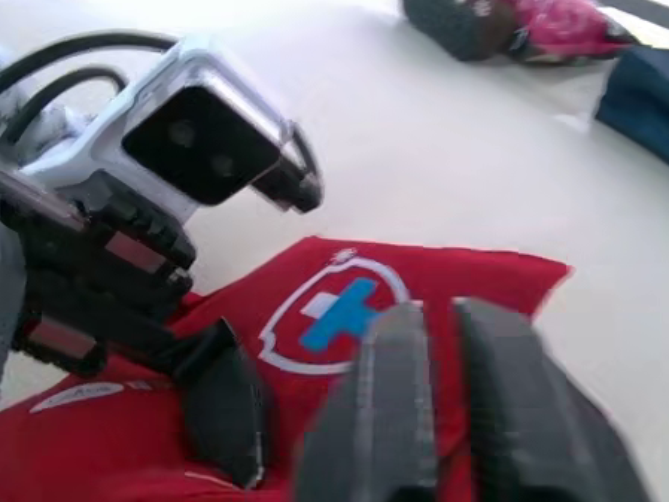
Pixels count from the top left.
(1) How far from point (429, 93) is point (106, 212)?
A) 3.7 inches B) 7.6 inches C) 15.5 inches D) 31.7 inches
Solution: C
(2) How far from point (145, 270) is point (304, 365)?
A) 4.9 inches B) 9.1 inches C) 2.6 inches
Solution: C
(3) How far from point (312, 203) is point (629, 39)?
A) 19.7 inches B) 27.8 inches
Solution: A
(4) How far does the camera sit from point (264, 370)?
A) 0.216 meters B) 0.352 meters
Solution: A
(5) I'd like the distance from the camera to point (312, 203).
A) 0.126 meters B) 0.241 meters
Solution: B
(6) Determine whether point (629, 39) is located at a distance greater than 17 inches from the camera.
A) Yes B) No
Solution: A
